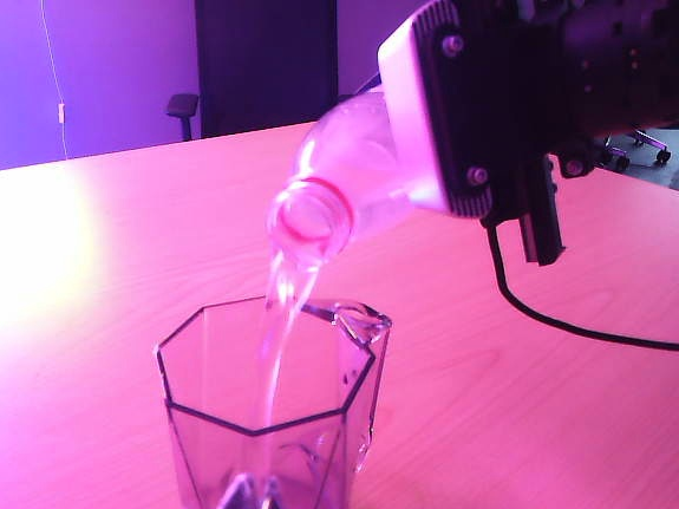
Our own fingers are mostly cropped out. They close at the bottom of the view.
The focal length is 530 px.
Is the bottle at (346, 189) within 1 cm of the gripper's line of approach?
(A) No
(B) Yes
A
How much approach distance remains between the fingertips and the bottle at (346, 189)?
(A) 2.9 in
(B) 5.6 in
B
